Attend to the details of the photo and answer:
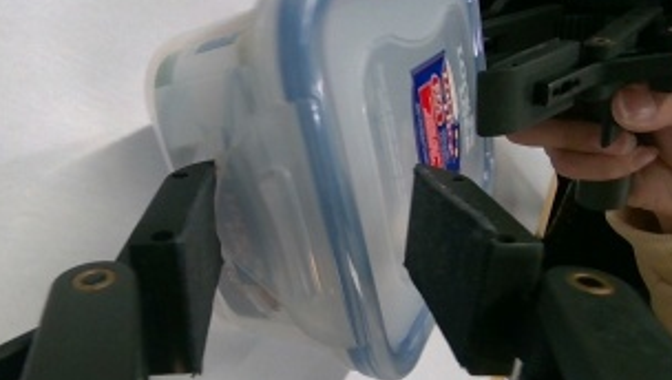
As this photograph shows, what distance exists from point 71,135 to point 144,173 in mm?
21

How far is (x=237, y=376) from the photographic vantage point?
0.419 ft

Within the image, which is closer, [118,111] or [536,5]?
[118,111]

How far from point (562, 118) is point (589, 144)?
17 millimetres

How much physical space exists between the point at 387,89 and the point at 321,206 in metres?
0.042

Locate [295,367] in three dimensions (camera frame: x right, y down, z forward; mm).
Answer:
(-13, 55, 144)

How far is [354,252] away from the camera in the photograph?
0.103 meters

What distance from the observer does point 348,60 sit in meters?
0.106

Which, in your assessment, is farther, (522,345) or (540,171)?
(540,171)

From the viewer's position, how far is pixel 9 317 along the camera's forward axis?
3.65 inches

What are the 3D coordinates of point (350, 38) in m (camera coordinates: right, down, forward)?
(0.003, -0.033, 0.107)

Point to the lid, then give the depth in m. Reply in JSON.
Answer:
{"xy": [345, 115], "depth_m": 0.104}

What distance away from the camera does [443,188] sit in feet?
0.307

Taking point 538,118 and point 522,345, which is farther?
point 538,118

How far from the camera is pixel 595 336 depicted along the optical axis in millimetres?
60

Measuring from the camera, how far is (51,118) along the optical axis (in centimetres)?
11.7

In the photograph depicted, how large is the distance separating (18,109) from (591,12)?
0.230m

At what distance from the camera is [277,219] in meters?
0.106
